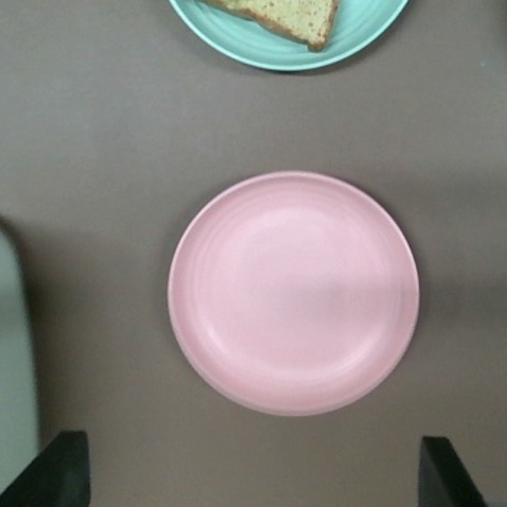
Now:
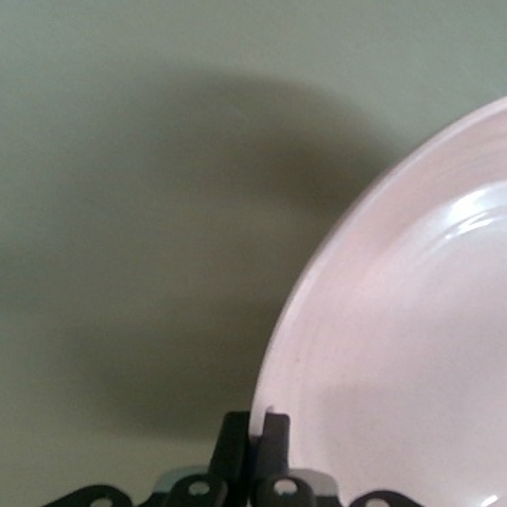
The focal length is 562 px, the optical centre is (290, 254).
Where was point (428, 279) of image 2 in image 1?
out of view
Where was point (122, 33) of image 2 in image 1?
out of view
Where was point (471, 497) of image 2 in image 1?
out of view
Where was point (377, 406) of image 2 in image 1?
out of view
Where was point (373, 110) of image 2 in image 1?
out of view
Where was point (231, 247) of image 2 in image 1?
out of view
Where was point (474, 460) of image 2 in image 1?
out of view
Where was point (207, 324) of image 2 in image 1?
out of view
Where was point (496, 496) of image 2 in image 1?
out of view
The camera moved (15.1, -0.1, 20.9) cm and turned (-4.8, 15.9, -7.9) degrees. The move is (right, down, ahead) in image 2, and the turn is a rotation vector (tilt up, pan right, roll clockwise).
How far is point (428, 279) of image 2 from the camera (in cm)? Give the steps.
In image 1: out of view, so can't triangulate
Depth by eye ~ 17.6 cm
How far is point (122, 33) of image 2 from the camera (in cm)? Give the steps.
In image 1: out of view, so can't triangulate
Depth by eye ~ 25.5 cm
